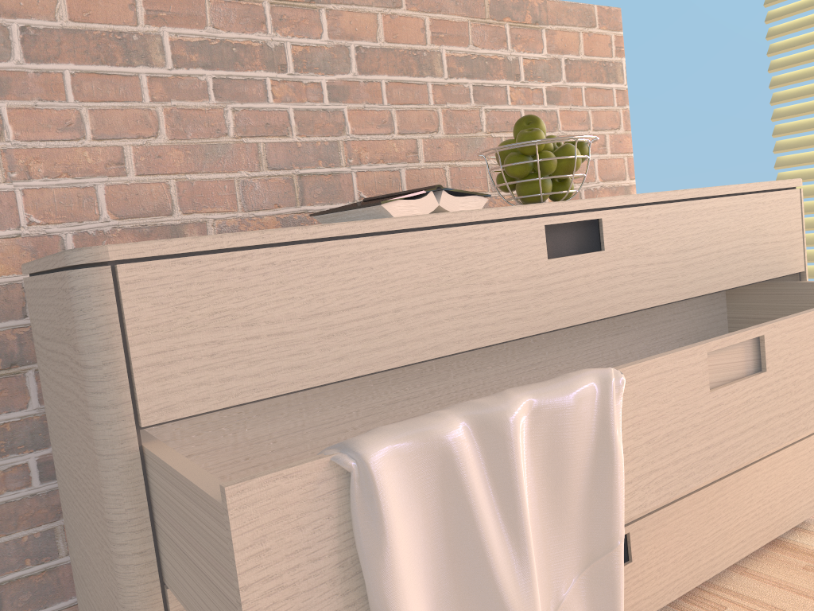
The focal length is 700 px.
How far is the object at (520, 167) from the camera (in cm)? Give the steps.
Opposite edges: (504, 165), (533, 165)
True size ≈ 4.7 cm
Apparent size = 533 − 504 = 29 px
Distance from the camera = focal length × true size / apparent size = 700 × 4.7 / 29 = 113.4 cm
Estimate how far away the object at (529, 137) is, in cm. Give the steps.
Opposite edges: (515, 138), (545, 138)
True size ≈ 4.7 cm
Apparent size = 545 − 515 = 30 px
Distance from the camera = focal length × true size / apparent size = 700 × 4.7 / 30 = 109.7 cm
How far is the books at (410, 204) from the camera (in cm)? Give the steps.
Opposite edges: (310, 215), (489, 197)
True size ≈ 24.8 cm
Apparent size = √((489 − 310)² + (215 − 197)²) = 180 px
Distance from the camera = focal length × true size / apparent size = 700 × 24.8 / 180 = 96.4 cm
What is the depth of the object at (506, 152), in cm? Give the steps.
Opposite edges: (504, 140), (503, 164)
True size ≈ 4.0 cm
Apparent size = √((504 − 503)² + (164 − 140)²) = 24 px
Distance from the camera = focal length × true size / apparent size = 700 × 4.0 / 24 = 116.7 cm
